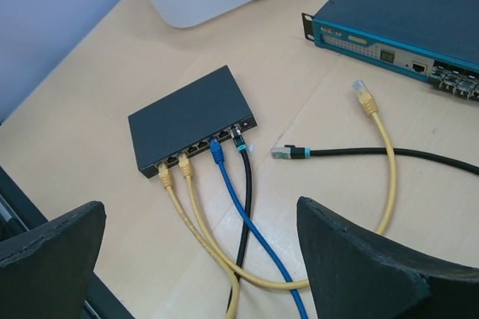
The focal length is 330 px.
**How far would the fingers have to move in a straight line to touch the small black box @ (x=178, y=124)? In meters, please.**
0.290 metres away.

